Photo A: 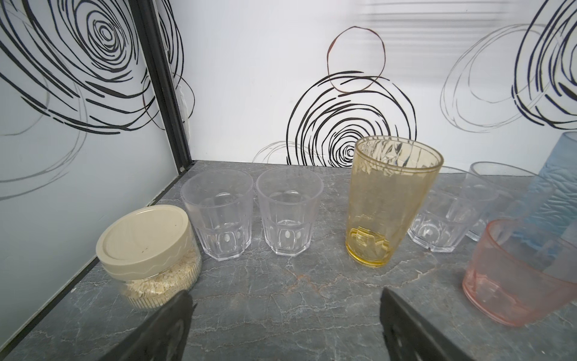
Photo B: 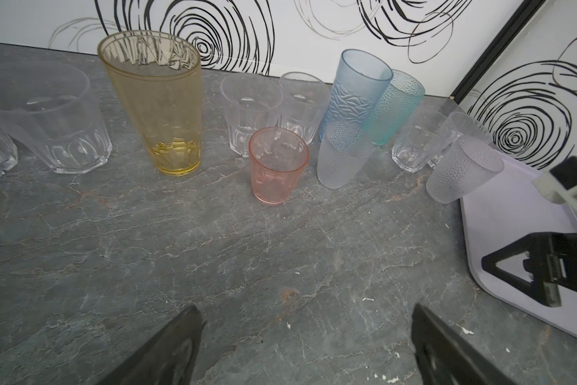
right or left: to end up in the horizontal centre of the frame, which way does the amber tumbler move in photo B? right
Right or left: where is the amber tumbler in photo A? right
